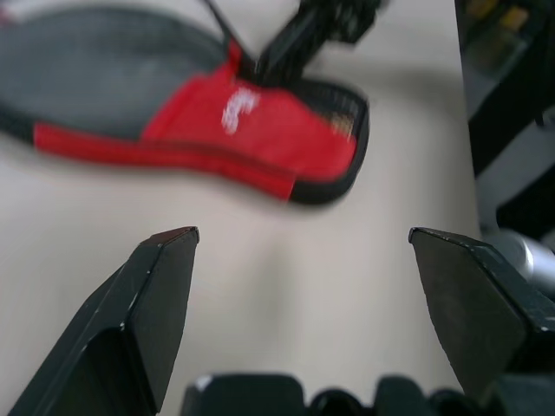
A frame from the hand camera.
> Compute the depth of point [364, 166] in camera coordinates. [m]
0.235m.
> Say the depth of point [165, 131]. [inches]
7.6in.
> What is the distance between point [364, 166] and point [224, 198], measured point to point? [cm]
10.1cm.
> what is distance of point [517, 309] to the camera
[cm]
6.0cm.
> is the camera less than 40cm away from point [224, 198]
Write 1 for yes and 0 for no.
1
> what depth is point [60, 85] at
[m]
0.202m.
